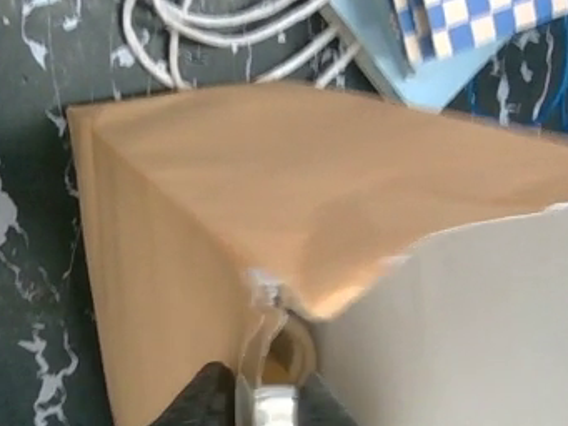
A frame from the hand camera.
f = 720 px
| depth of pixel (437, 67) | 39.4 cm |
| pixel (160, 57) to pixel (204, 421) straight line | 28.8 cm |
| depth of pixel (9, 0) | 33.3 cm |
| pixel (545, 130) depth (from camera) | 47.6 cm |
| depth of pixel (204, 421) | 10.1 cm |
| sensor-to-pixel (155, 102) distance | 33.6 cm |
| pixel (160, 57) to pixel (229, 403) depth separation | 25.1 cm |
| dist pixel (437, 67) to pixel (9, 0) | 21.6 cm |
